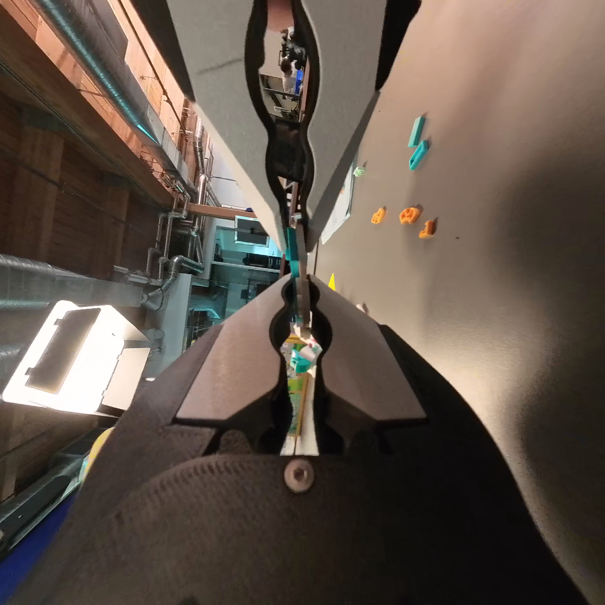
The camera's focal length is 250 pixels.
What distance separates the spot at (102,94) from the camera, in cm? The spot at (102,94) is at a depth of 285.4 cm.
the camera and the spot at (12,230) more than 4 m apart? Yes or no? No.
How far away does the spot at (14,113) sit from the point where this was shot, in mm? In this image, the depth of the spot at (14,113) is roughly 2490 mm.
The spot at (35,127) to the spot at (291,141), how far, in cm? A string stretched from the spot at (35,127) to the spot at (291,141) would measure 273.1 cm.
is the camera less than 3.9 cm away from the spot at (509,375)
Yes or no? No.
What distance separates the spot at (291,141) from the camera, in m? In camera coordinates, the spot at (291,141) has a depth of 2.048 m.
